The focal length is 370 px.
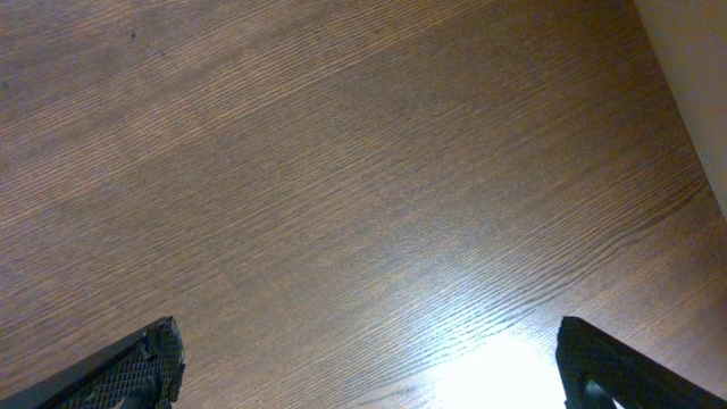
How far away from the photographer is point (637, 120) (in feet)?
1.199

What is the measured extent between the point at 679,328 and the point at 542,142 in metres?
0.242

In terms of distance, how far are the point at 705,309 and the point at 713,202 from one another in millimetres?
111

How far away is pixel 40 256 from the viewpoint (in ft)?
0.883

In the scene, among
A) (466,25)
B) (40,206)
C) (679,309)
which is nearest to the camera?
(40,206)

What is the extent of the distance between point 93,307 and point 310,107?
0.227m

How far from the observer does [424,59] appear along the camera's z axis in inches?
12.80

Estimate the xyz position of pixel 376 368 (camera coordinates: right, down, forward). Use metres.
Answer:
(0.014, 0.142, 0.314)

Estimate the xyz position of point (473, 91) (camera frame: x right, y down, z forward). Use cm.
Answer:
(10.2, -10.1, 33.3)

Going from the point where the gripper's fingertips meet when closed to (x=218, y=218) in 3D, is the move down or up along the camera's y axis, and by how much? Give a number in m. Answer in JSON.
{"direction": "up", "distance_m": 0.022}

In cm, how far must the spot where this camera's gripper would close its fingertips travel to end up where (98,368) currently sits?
5.6

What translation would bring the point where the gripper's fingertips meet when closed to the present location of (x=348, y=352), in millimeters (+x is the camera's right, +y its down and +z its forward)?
(-10, 91, 215)

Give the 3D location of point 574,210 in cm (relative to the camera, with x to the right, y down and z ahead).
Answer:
(20.5, 0.7, 35.1)

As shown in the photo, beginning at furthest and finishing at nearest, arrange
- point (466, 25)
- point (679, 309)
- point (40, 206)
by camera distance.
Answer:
point (679, 309) → point (466, 25) → point (40, 206)

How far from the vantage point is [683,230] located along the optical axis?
1.226 feet

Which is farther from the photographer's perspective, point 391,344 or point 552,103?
point 552,103

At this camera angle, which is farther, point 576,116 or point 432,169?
point 576,116

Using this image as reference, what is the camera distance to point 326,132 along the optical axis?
30.9cm

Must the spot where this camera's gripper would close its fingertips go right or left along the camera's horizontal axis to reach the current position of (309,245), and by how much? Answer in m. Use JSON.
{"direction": "left", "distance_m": 0.042}

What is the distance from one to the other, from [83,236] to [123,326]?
7.4 centimetres

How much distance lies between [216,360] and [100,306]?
0.096 metres

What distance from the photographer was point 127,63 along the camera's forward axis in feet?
0.924

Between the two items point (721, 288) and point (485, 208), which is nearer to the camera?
point (485, 208)

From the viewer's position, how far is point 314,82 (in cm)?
30.7

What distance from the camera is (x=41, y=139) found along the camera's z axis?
270 millimetres

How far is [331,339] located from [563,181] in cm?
26.0

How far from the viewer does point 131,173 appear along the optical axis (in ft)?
0.922
